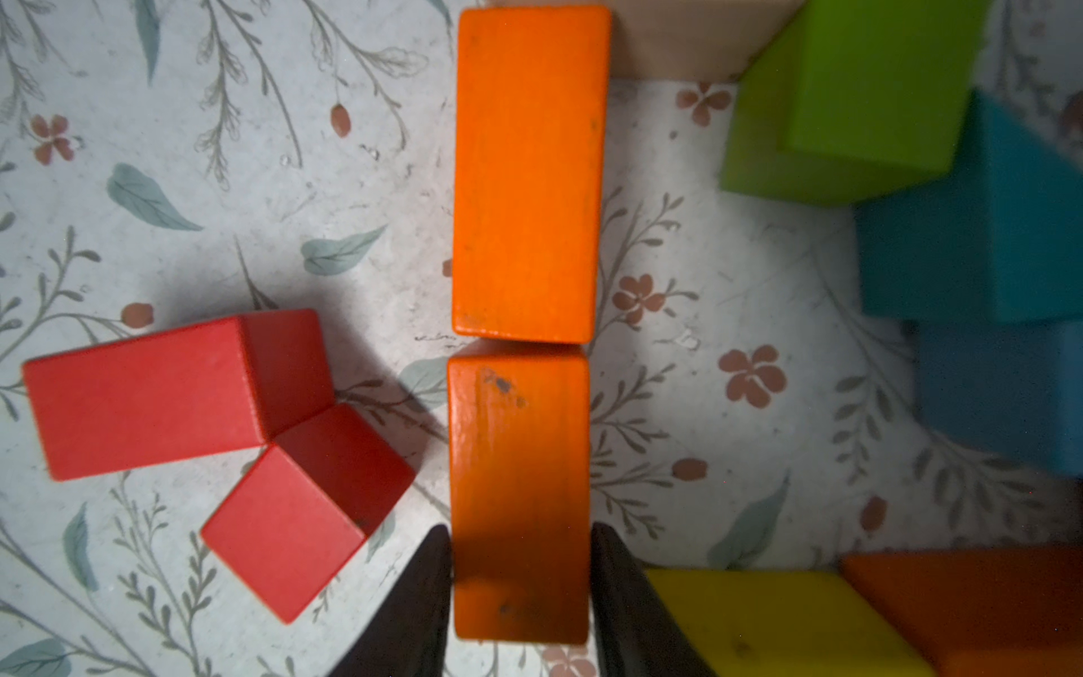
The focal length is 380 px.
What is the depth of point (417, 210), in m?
0.10
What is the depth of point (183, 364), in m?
0.09
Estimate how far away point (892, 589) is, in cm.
9.1
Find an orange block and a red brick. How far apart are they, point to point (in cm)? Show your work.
Orange block: at (518, 457), depth ≈ 7.9 cm
Red brick: at (146, 398), depth ≈ 8.6 cm
Offset in the image plane ≈ 8.5 cm
Depth offset = 8.6 - 7.9 = 0.7 cm
Total distance = √(offset in the image plane² + depth offset²) = √(8.5² + 0.7²) = 8.5 cm
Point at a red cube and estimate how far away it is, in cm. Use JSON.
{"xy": [287, 539], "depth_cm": 8.5}
